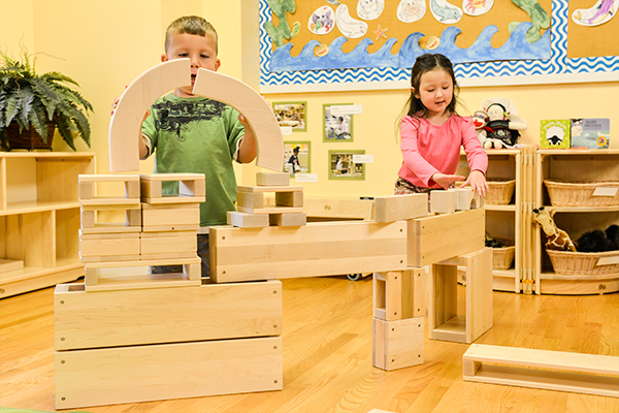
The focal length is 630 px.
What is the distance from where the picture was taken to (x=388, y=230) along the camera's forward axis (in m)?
2.22

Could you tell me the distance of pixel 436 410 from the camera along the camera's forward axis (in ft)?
6.31

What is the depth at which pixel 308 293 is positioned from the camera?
3.76 m

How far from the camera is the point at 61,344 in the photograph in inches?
73.0

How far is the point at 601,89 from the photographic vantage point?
3.94 meters

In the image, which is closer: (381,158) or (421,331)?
(421,331)

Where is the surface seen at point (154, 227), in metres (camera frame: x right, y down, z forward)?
(-0.47, 0.06, 1.90)

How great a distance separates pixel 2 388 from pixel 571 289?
10.1 feet

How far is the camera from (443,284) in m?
2.88

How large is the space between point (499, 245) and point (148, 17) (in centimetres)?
275

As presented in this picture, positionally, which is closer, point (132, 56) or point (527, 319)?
point (527, 319)

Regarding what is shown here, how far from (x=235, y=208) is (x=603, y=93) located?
2785 mm

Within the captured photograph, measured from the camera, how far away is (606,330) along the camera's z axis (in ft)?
9.44

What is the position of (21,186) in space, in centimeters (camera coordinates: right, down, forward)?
(-195, -14, 423)

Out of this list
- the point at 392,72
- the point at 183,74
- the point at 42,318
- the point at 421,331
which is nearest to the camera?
the point at 183,74

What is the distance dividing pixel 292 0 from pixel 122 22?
124cm

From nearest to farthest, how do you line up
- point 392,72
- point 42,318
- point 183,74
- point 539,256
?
point 183,74 < point 42,318 < point 539,256 < point 392,72

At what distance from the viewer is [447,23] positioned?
425cm

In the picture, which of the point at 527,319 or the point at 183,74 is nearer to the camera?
the point at 183,74

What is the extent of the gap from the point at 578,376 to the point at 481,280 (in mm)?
702

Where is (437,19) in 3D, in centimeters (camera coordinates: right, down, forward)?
(88, -128, 427)

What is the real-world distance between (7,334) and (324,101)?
8.81 feet

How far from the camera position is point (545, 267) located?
13.3ft
